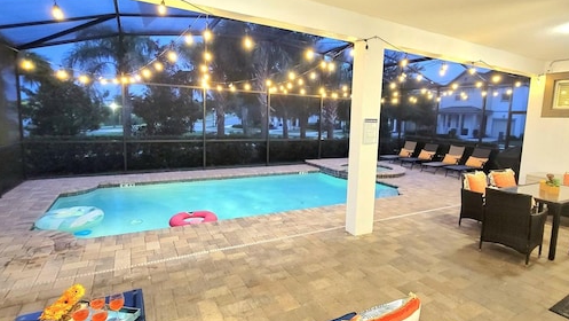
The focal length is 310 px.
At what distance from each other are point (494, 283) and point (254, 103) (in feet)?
26.0

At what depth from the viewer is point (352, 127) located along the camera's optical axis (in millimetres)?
4070

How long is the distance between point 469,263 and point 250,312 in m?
2.49

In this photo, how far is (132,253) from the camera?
359 centimetres

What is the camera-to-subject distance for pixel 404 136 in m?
11.9

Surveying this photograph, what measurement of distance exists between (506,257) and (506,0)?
287 centimetres

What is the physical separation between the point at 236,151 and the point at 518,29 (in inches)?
289

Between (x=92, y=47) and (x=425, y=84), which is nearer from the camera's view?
(x=92, y=47)

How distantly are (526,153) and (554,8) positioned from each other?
165 inches

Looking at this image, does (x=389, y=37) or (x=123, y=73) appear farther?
(x=123, y=73)

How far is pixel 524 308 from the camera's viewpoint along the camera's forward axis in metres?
2.50

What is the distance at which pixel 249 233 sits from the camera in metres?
4.23

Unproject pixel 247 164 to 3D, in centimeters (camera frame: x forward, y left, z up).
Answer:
(971, 109, -12)

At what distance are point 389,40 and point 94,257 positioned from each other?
436cm

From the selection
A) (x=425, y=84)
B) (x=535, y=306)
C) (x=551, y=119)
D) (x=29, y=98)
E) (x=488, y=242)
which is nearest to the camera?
(x=535, y=306)

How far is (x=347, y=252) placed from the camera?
3.60m

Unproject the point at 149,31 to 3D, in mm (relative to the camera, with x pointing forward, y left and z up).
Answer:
(7862, 3294, 3182)

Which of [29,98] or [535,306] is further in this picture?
[29,98]

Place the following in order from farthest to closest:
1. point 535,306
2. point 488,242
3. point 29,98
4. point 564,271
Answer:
1. point 29,98
2. point 488,242
3. point 564,271
4. point 535,306

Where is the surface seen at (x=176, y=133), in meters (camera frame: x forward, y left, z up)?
(8.80, 2.94, 0.75)

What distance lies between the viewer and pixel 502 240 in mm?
3457

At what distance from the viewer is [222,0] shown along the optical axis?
10.1ft

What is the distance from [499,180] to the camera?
15.4ft
